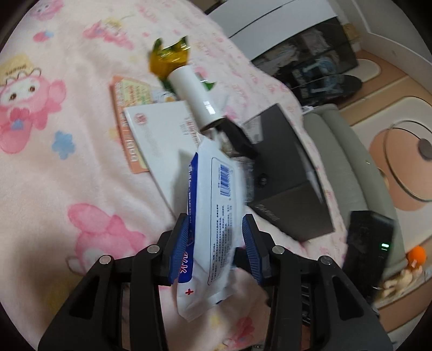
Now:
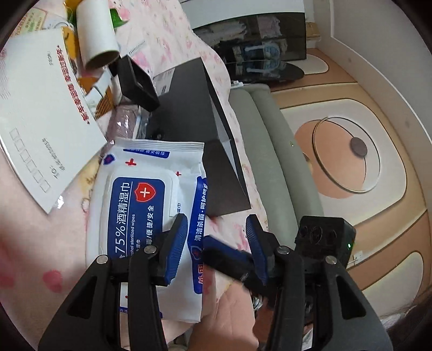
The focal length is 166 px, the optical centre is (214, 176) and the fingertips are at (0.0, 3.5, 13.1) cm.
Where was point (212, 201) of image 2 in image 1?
[302, 228]
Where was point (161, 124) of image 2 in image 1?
[263, 169]
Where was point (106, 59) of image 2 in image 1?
[214, 123]
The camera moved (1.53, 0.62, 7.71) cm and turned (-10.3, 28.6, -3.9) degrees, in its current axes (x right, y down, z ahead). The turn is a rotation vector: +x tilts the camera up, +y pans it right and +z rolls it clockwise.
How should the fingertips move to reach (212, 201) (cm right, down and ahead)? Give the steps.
Same point in image 1: (302, 228)
Lens distortion: too large to triangulate
Depth by eye ≈ 32.0 cm
Right of the camera ≈ -0.4 cm
Down from the camera ≈ 5.0 cm
Offset = (right, down, depth) - fingertips = (-0.4, 5.0, 32.0) - (0.0, 3.5, 13.1) = (-0.4, 1.5, 18.9) cm
Would the fingertips close on that exact spot? no
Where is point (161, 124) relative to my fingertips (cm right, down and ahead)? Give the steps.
Same point in image 1: (263, 169)
Lens distortion: too large to triangulate
Depth by eye ≈ 20.3 cm
Right of the camera ≈ -7.0 cm
Down from the camera ≈ -6.8 cm
Offset = (right, down, depth) - fingertips = (-7.0, -6.8, 20.3) - (0.0, 3.5, 13.1) = (-7.0, -10.3, 7.2) cm
Would the fingertips close on that exact spot? no
